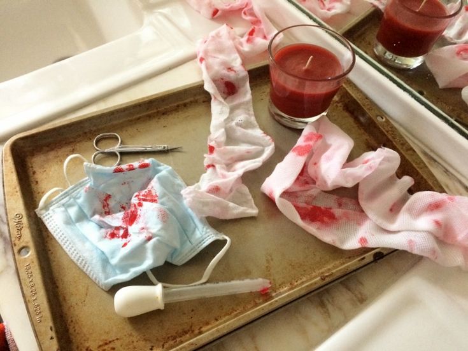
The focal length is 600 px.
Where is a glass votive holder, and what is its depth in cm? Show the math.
Pixel: (306, 72)
Endpoints: (286, 125), (323, 28)
Size in pixels = √((323 − 286)² + (125 − 28)²) = 104 px
Real size ≈ 9.1 cm
Distance from the camera = focal length × real size ÷ size in pixels = 600 × 9.1 ÷ 104 = 52.5 cm
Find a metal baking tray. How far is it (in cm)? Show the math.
Pixel: (251, 238)
Endpoints: (16, 263), (426, 168)
Size in pixels = √((426 − 16)² + (263 − 168)²) = 421 px
Real size ≈ 32.6 cm
Distance from the camera = focal length × real size ÷ size in pixels = 600 × 32.6 ÷ 421 = 46.5 cm
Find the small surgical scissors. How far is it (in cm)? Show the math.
Pixel: (126, 147)
Endpoints: (94, 147), (181, 147)
Size in pixels = 181 − 94 = 87 px
Real size ≈ 7.3 cm
Distance from the camera = focal length × real size ÷ size in pixels = 600 × 7.3 ÷ 87 = 50.3 cm
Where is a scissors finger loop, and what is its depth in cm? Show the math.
Pixel: (105, 153)
Endpoints: (92, 155), (120, 156)
Size in pixels = √((120 − 92)² + (156 − 155)²) = 28 px
Real size ≈ 2.3 cm
Distance from the camera = focal length × real size ÷ size in pixels = 600 × 2.3 ÷ 28 = 49.3 cm
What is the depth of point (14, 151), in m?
0.486
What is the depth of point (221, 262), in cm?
45.6
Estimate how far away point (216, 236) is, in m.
0.459
